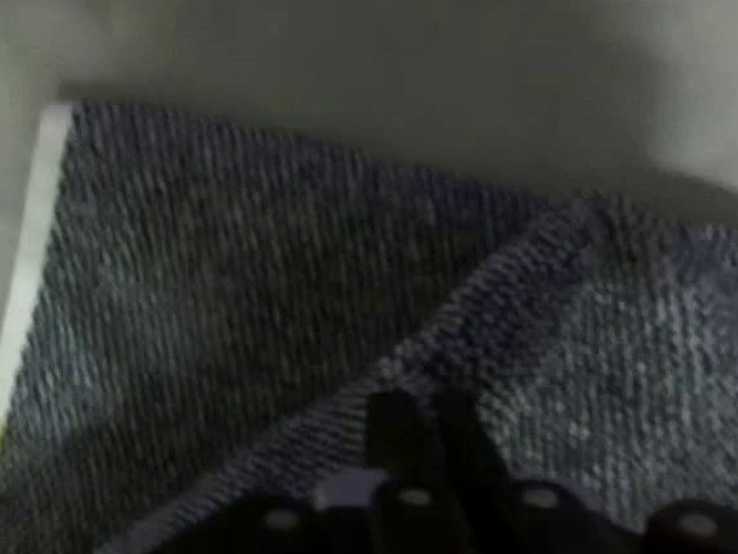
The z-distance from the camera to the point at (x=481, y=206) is 266 mm.
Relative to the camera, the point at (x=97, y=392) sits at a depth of 273 mm.
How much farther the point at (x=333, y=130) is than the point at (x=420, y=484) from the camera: 142 mm.
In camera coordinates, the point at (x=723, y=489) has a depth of 217 mm.
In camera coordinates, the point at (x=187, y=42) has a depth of 271 mm.
